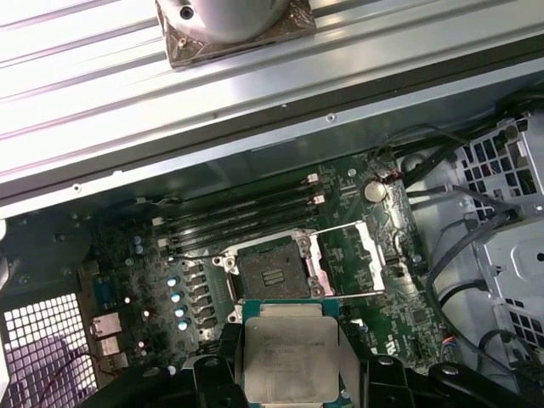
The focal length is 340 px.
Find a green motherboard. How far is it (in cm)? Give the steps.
Position in the image: (167, 278)
Edge pixels: (121, 325), (424, 255)
Span in pixels = √((424 − 121)² + (325 − 255)²) = 311 px
Real span ≈ 28.4 cm
Distance from the camera = focal length × real span ÷ span in pixels = 340 × 28.4 ÷ 311 = 31.0 cm
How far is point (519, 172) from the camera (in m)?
0.256
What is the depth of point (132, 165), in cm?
17.7
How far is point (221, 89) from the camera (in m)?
0.350
